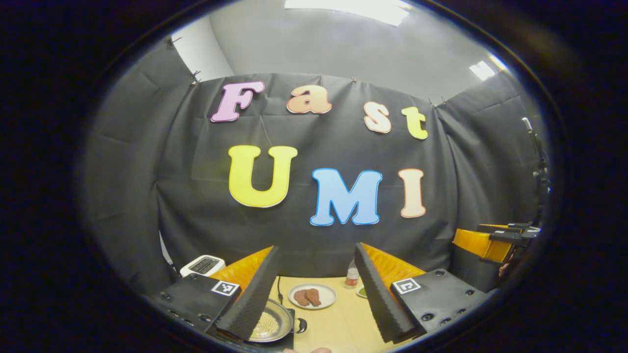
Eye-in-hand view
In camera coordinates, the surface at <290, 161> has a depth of 54 centimeters.
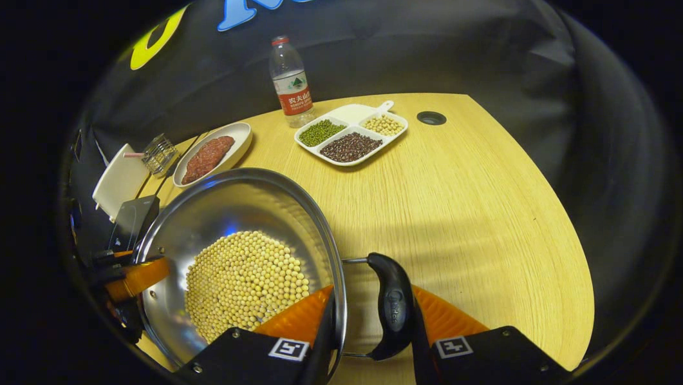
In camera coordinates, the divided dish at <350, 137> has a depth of 31 centimeters.
